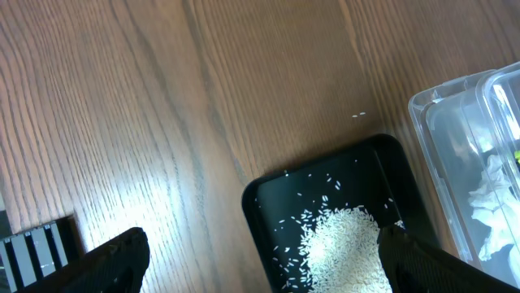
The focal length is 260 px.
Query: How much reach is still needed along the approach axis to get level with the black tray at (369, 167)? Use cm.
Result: Something like 20.7 cm.
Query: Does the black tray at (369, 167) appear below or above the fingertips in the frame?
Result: In the frame, the black tray at (369, 167) is above the fingertips.
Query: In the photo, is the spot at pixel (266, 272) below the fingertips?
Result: Yes.
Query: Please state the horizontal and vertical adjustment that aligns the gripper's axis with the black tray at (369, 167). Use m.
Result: The in-plane displacement from the gripper axis to the black tray at (369, 167) amounts to 0.132 m to the right and 0.091 m down.
